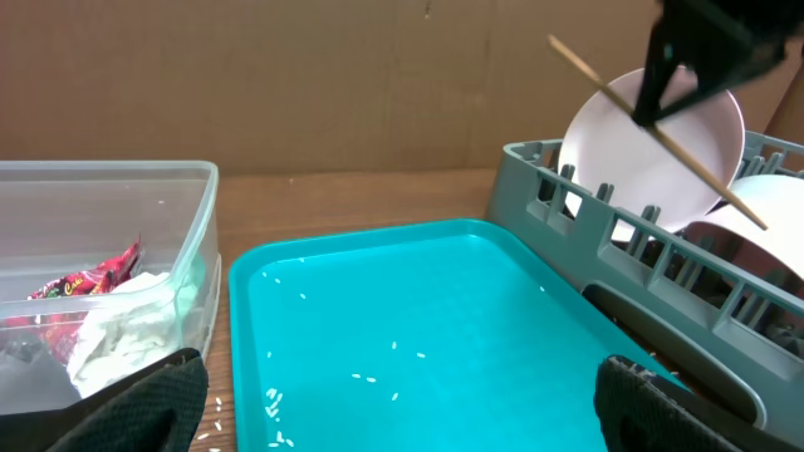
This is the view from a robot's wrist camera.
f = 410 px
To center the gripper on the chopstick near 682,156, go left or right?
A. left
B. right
B.
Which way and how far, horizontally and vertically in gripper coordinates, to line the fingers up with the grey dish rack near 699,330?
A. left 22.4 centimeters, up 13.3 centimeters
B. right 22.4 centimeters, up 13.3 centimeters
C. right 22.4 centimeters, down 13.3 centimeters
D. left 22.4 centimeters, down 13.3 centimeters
C.
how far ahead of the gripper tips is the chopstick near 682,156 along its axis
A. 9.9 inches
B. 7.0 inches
A.
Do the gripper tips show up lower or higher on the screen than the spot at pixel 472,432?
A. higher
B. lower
A.
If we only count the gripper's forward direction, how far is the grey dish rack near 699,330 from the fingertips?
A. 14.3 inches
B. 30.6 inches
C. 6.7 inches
C.
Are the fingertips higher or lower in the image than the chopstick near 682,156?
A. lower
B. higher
A.
